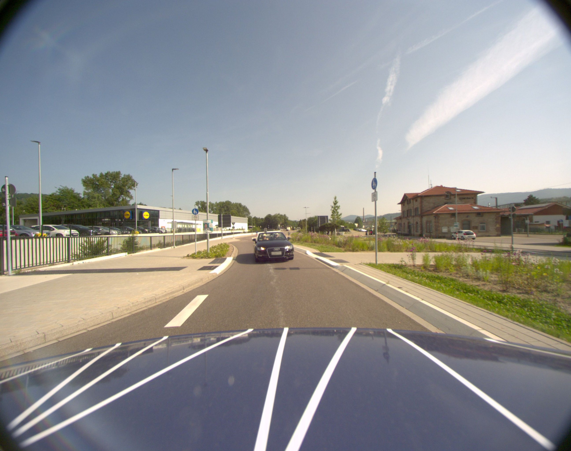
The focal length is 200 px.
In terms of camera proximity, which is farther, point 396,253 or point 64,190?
point 64,190

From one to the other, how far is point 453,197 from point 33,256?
193 feet

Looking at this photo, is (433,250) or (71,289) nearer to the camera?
(71,289)

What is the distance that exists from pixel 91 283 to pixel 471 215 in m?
47.2

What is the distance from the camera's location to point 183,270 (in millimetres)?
8100

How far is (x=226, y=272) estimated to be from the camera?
25.9 feet

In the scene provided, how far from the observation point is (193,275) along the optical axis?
7220 millimetres

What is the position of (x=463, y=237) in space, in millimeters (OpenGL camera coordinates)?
(27692, -1480, -31456)

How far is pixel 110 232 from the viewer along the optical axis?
77.9 ft

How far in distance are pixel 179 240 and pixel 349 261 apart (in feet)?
66.0

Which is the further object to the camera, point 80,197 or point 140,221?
point 80,197

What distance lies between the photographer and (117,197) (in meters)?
79.7

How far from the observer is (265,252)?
866cm

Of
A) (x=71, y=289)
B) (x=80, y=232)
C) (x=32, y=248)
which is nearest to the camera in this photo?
(x=71, y=289)

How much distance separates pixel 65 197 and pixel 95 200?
8134mm

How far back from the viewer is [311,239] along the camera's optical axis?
64.9ft

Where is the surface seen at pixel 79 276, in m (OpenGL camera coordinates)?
(-7.29, -1.73, -7.06)

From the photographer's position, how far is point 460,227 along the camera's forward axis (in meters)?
34.9

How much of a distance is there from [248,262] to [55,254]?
1923 cm

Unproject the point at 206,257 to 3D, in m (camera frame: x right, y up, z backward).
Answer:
(-4.51, -1.68, -11.29)

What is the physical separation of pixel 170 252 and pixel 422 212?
4555cm

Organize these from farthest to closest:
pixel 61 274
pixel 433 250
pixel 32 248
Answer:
pixel 32 248 → pixel 433 250 → pixel 61 274

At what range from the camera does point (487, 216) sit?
111 feet
